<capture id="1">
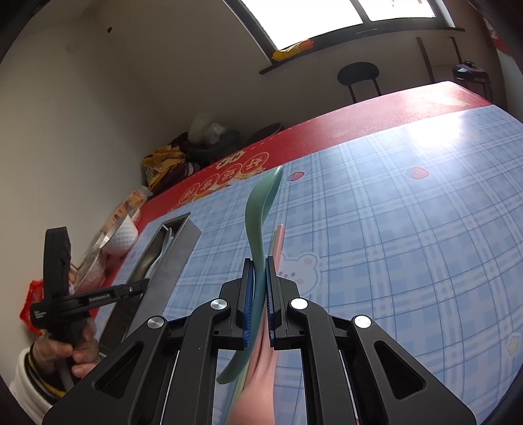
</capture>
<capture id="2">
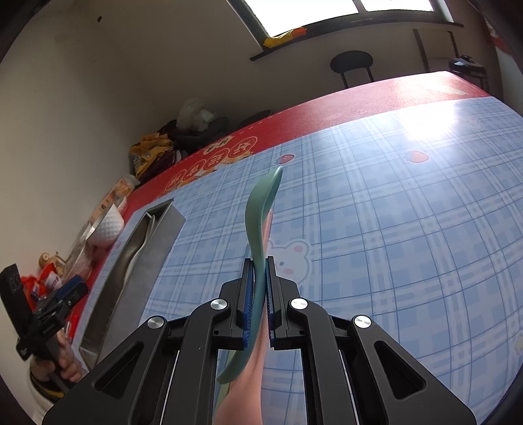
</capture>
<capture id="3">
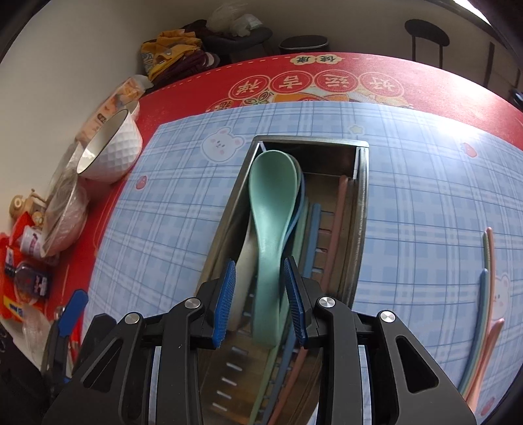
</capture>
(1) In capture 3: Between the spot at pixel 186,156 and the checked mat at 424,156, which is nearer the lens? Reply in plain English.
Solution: The checked mat at 424,156 is closer to the camera.
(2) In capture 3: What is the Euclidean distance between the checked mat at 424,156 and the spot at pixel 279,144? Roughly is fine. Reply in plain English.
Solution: approx 6 inches
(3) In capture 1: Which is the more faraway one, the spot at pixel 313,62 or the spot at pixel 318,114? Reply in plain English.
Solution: I'd go with the spot at pixel 318,114.
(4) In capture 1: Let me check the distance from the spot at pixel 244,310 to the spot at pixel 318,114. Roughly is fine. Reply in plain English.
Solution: About 48 inches.
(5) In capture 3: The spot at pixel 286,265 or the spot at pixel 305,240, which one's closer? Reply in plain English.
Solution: I'd say the spot at pixel 286,265.
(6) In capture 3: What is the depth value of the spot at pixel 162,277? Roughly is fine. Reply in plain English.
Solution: The spot at pixel 162,277 sits about 7 inches away.
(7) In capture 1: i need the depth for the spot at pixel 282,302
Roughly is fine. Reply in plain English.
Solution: Around 3 inches.
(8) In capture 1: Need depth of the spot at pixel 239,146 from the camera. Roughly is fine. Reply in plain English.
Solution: It's 48 inches away.
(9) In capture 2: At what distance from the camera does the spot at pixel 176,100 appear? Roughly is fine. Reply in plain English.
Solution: The depth is 44 inches.
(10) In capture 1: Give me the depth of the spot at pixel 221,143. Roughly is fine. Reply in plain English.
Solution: Maybe 42 inches.
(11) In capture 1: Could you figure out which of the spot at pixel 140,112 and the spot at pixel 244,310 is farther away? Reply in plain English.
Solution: It's the spot at pixel 140,112.
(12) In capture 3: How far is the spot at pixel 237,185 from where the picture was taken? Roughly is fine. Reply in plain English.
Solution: Roughly 6 inches.
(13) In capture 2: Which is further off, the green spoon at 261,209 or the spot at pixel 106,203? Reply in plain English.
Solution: That would be the spot at pixel 106,203.
